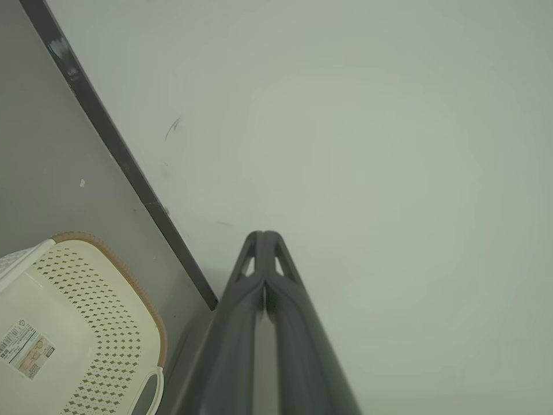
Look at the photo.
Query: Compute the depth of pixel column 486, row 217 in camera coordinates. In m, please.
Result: 0.568 m
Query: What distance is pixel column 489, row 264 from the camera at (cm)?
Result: 63.1 cm
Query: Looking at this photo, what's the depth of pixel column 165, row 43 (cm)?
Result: 47.8 cm
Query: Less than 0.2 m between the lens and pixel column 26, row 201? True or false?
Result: false
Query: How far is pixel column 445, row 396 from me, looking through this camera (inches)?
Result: 40.1 in
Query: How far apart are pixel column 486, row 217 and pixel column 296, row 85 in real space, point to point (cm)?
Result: 45.8 cm
